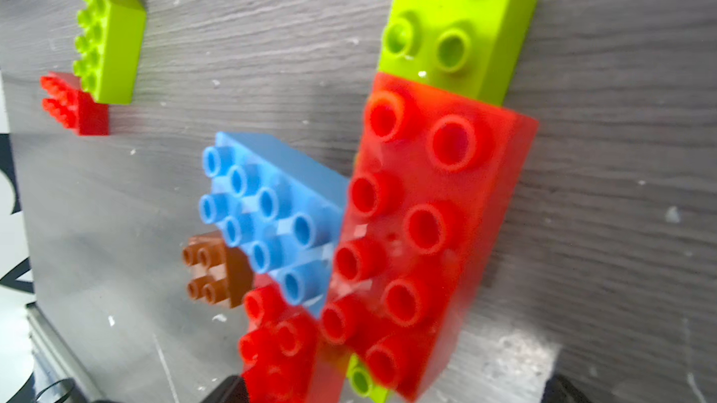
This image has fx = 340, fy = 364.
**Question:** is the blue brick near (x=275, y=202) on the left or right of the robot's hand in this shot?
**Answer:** left

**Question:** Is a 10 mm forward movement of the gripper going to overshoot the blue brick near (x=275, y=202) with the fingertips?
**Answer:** No.

